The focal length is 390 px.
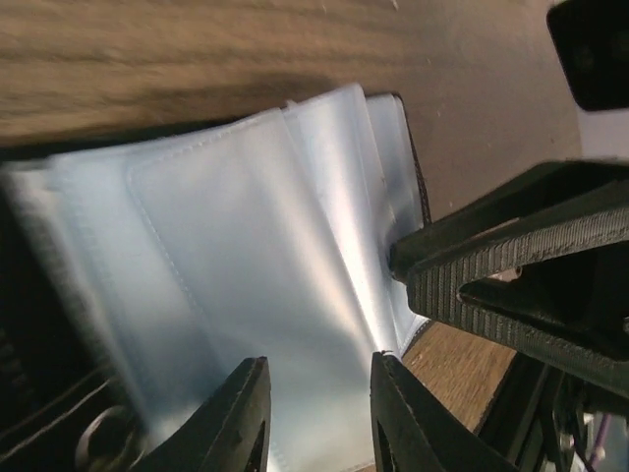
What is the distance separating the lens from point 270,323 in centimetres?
10.0

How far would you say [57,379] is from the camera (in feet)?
0.24

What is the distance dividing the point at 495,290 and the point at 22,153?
0.471 feet

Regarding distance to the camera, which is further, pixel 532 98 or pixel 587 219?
pixel 532 98

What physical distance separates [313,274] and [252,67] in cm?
6.6

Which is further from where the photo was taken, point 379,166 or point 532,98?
point 532,98

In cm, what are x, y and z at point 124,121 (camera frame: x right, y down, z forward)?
(-4.5, -2.7, 8.9)

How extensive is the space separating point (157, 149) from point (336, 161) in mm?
58

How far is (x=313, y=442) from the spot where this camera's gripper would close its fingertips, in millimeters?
29

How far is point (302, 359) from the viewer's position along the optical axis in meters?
0.11

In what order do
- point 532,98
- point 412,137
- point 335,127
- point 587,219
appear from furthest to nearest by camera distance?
point 532,98 > point 412,137 > point 335,127 > point 587,219

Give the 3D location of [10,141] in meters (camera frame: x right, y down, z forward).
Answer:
(-0.059, -0.019, 0.073)

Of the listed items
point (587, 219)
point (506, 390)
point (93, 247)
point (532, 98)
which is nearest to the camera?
point (93, 247)

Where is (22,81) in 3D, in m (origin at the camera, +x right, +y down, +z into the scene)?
(-0.059, -0.031, 0.075)

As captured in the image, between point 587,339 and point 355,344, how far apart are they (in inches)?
2.80

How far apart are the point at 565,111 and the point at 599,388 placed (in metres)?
0.31

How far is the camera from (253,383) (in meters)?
0.08

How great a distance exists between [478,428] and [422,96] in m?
0.18

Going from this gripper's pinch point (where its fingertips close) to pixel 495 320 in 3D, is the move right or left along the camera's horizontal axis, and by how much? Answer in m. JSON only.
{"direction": "right", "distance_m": 0.053}

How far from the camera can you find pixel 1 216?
68 millimetres

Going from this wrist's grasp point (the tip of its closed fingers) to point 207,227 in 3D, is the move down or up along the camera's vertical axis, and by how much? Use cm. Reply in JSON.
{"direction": "up", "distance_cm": 3.7}

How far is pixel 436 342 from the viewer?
0.19 m

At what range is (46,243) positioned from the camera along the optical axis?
0.230ft

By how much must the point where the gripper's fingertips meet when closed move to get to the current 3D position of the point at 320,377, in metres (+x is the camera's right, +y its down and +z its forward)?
(0.000, 0.005, 0.017)

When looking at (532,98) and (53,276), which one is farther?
(532,98)

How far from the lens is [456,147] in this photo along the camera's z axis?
8.67 inches

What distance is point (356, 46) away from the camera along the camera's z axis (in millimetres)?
157
